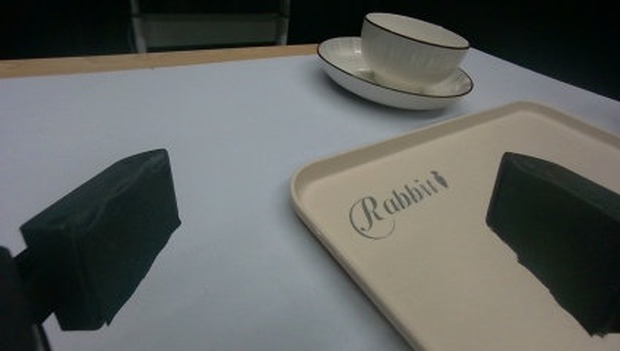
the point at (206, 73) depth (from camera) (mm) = 336
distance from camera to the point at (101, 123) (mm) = 233
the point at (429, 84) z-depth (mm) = 336
